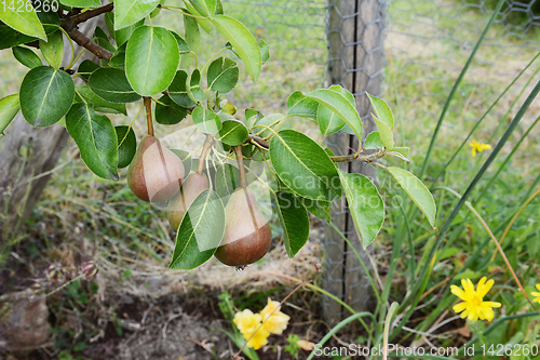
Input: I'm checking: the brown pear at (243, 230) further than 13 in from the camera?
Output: Yep.
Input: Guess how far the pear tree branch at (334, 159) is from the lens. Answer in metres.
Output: 0.515 m.
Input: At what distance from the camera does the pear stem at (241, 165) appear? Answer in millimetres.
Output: 486 mm.
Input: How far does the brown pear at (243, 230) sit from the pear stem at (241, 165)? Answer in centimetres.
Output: 6.3 cm.
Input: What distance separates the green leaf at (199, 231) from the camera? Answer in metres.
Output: 0.447 m.
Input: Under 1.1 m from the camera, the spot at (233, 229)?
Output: Yep.
